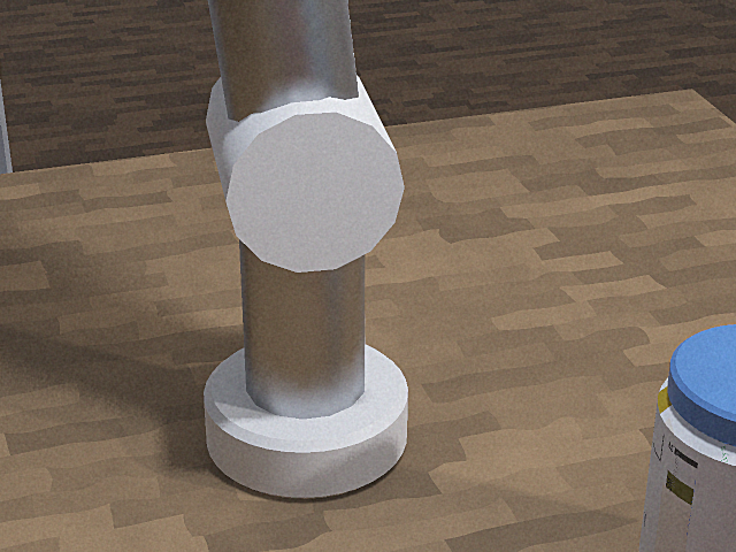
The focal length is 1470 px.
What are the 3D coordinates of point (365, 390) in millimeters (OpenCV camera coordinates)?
(-1, 57, 732)

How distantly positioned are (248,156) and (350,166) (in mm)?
44

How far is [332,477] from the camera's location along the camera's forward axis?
706 mm

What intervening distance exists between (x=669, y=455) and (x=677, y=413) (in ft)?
0.058

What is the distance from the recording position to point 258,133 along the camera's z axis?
24.31 inches

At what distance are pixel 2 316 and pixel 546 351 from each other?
0.314 m

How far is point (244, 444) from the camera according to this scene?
70.3 centimetres

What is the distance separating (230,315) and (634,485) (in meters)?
0.264

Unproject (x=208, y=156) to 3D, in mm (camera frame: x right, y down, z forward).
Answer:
(-112, -84, 1042)

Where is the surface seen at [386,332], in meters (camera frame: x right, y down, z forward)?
(0.011, 0.033, 0.843)

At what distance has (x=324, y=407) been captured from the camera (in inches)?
27.98

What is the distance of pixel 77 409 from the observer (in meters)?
0.778

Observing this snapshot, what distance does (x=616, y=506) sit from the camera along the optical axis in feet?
2.328

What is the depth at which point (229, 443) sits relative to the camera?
0.711m

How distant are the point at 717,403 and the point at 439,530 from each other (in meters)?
0.174

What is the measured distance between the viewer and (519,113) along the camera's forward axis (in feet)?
3.640

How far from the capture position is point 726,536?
0.587 metres
